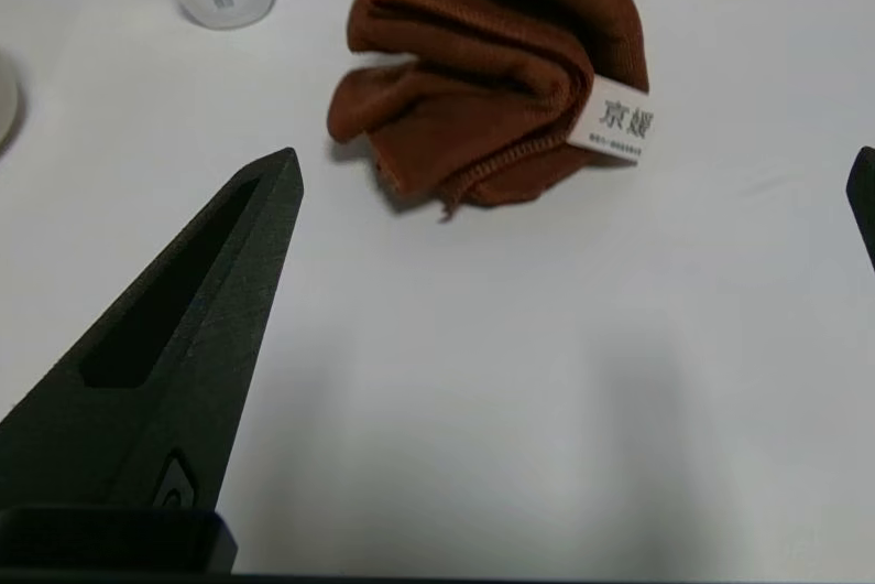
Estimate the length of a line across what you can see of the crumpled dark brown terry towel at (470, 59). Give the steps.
Actual size ≈ 11.5 cm
Endpoints: (348, 43), (648, 83)
Size in pixels = √((648 - 348)² + (83 - 43)²) = 303 px
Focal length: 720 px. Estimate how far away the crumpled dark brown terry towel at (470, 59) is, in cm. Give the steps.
Distance from the camera = focal length × actual size / size in pixels = 720 × 11.5 / 303 = 27.3 cm
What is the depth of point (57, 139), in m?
0.31
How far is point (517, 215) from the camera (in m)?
0.27
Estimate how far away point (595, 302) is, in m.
0.24
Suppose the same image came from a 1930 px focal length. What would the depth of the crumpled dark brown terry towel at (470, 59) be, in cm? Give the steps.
Distance from the camera = focal length × actual size / size in pixels = 1930 × 11.5 / 303 = 73.3 cm
